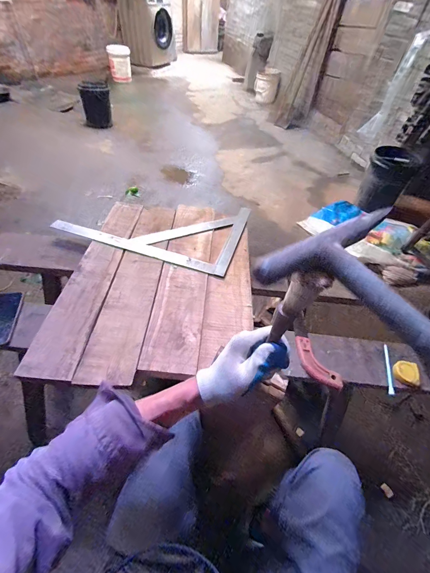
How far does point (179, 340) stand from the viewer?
2.142 feet

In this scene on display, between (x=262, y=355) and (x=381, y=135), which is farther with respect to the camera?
(x=381, y=135)

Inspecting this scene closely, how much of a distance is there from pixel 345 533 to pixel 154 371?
45.0 centimetres

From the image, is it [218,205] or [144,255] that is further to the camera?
[218,205]

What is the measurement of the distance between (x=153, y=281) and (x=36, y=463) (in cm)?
49.6

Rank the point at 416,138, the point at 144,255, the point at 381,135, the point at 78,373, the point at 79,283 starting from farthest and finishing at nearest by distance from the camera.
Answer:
the point at 381,135
the point at 416,138
the point at 144,255
the point at 79,283
the point at 78,373

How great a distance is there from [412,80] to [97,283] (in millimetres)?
2544

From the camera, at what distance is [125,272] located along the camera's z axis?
778mm

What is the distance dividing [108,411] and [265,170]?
232.0 cm

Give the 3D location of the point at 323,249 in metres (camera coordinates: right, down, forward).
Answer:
(0.086, -0.030, 0.214)

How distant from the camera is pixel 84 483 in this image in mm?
317

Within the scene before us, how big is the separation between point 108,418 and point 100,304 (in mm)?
405

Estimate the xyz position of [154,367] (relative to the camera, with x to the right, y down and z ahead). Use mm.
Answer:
(-138, 184, 607)

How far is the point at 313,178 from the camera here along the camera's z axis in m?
2.108

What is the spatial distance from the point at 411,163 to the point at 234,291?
68.00 inches

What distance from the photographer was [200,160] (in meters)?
2.469

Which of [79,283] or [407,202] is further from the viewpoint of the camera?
[407,202]

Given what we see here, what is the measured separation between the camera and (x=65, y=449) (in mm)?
329

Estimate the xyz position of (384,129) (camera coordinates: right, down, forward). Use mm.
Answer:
(1405, -1302, 2226)

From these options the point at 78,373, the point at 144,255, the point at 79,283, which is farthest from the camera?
the point at 144,255

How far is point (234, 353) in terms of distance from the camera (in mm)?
344

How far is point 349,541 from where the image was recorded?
0.450 m

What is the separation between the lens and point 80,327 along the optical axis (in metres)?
0.656
